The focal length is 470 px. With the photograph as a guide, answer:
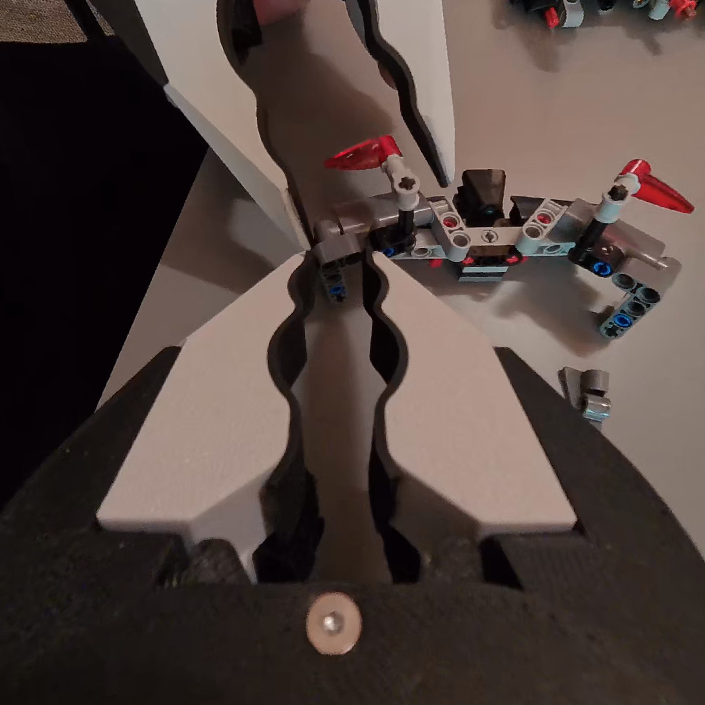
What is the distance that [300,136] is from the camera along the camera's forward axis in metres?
0.193

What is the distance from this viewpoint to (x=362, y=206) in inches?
6.02

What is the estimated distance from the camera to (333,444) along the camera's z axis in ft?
0.537

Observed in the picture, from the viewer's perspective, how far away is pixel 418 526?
0.248 ft

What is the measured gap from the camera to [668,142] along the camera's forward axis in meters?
0.195

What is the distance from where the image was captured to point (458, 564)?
62 mm

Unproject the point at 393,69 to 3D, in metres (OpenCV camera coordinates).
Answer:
(0.012, -0.087, 0.134)

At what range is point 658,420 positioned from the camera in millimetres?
168

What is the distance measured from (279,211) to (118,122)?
0.204m

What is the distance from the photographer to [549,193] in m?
0.188

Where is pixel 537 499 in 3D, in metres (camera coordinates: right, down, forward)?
(0.026, 0.020, 0.070)

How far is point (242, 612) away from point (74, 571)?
0.023 meters

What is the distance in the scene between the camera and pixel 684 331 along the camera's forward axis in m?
0.175

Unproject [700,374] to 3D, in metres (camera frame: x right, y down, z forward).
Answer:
(0.122, 0.006, 0.172)
